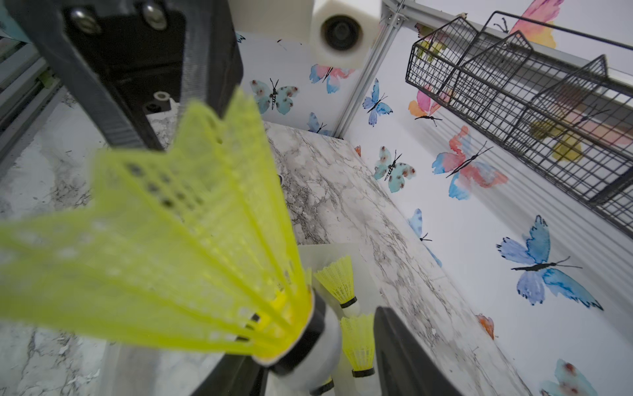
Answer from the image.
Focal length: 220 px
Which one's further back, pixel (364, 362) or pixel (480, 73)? That's pixel (480, 73).
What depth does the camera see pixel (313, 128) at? Its depth is about 0.786 m.
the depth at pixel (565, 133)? Roughly 0.351 m.
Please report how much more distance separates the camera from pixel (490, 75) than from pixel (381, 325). 0.342 m farther.
